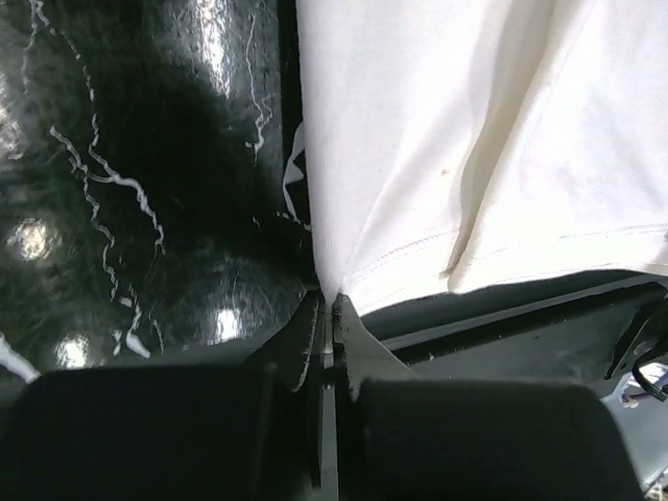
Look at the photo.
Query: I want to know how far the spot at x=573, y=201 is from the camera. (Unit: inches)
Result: Close to 7.1 inches.
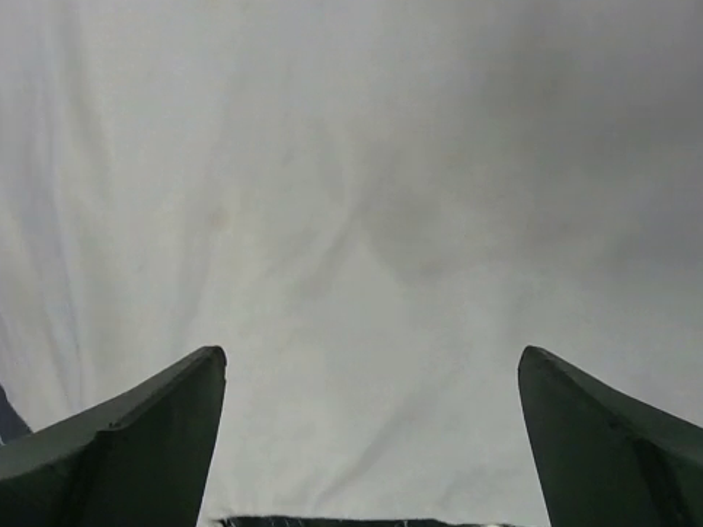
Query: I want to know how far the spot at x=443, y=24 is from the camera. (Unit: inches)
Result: Close to 6.8 inches.
